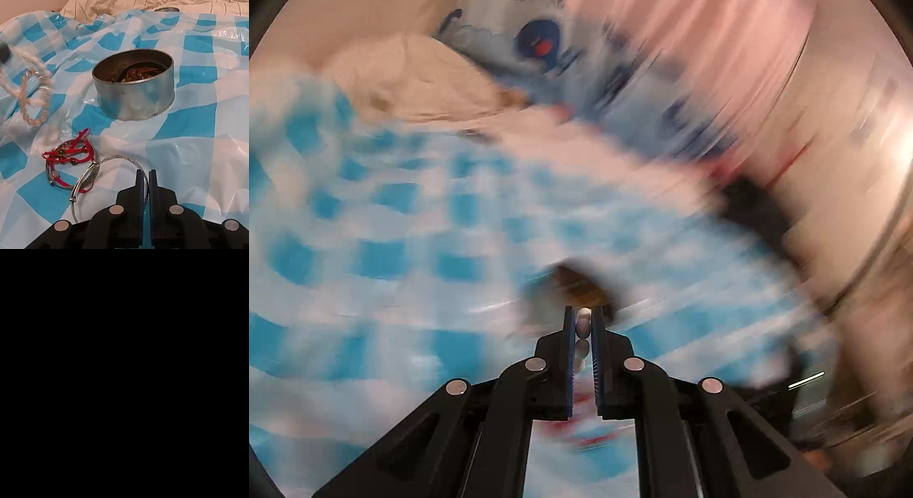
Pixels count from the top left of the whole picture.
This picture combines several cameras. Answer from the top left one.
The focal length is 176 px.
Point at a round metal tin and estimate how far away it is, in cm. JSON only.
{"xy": [135, 84], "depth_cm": 16.4}
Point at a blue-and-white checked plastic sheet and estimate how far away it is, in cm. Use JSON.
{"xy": [245, 140], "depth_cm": 12.7}
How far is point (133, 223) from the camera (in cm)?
7.3
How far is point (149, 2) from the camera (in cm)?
63.6
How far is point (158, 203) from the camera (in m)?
0.086
